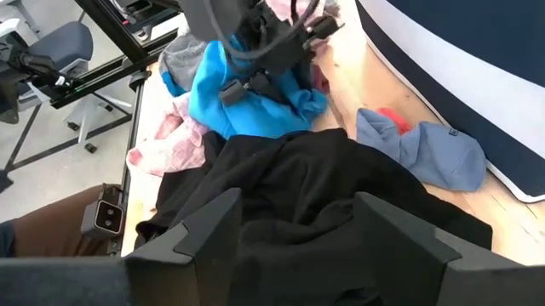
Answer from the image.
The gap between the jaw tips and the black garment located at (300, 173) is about 152 mm.
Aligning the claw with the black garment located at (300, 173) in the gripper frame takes 14 mm right and 52 mm down.
